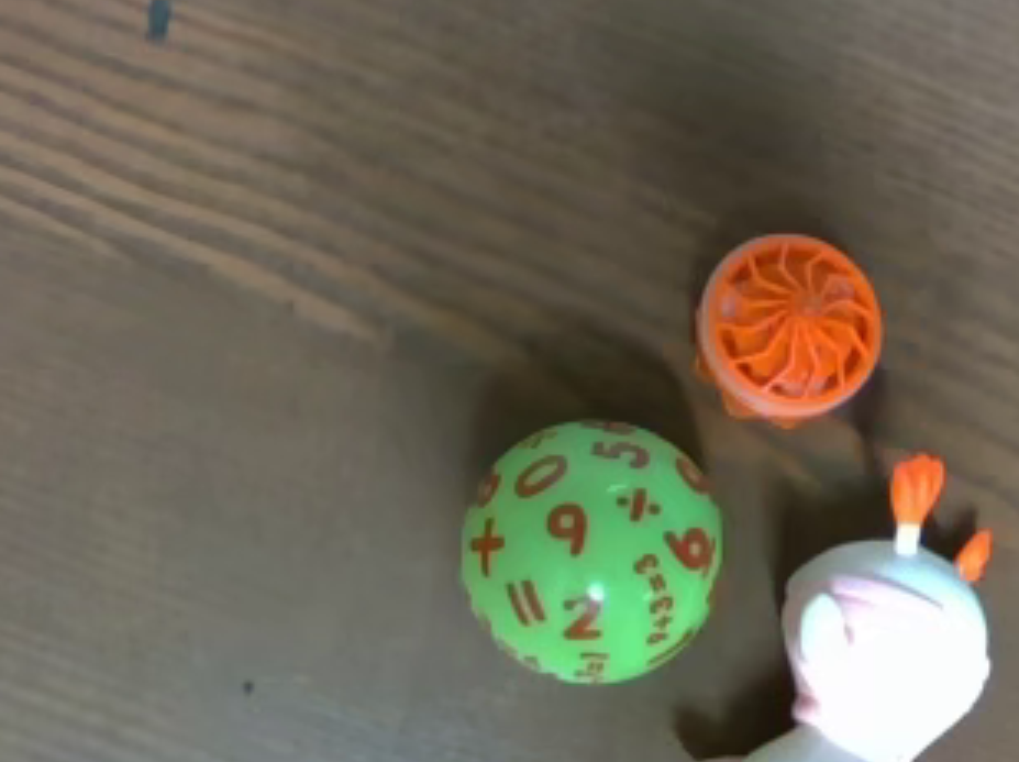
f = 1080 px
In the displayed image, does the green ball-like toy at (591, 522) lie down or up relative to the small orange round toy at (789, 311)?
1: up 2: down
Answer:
2
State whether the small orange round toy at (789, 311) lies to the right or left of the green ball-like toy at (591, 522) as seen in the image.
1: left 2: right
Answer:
2
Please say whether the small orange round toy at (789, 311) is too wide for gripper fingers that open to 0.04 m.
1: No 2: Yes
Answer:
2
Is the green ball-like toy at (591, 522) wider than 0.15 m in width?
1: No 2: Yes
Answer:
1
